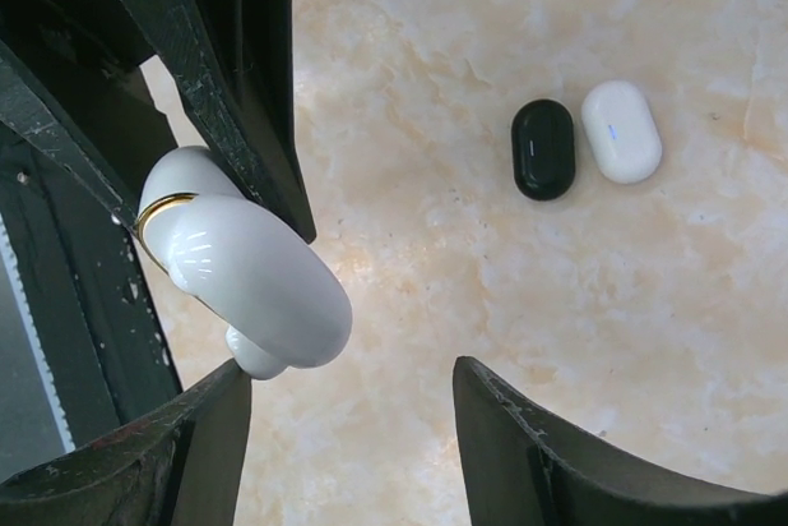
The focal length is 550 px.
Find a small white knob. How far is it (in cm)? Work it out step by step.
Location: (258, 353)
Edge pixels: (226, 341), (275, 375)
Apparent size = sqrt((275 - 226)**2 + (375 - 341)**2) = 60 px
True size ~ 1.5 cm
Distance = focal length * true size / apparent size = 550 * 1.5 / 60 = 13.8 cm
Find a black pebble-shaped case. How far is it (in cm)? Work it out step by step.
Location: (543, 148)
Edge pixels: (540, 99), (546, 199)
Apparent size = sqrt((546 - 540)**2 + (199 - 99)**2) = 100 px
True size ~ 6.5 cm
Distance = focal length * true size / apparent size = 550 * 6.5 / 100 = 35.8 cm
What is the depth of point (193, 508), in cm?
9.5
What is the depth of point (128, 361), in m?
0.473
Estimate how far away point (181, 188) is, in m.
0.116
